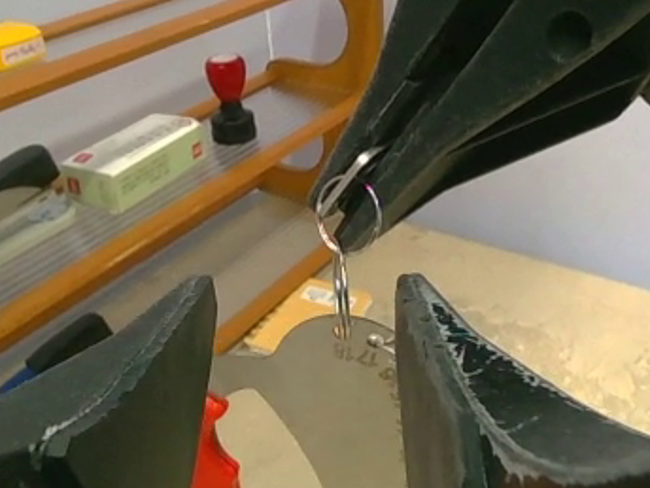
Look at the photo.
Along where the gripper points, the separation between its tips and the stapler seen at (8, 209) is 244 millimetres.
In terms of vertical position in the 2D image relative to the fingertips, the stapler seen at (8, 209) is further up.
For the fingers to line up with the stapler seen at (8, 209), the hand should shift 225 millimetres to the left.
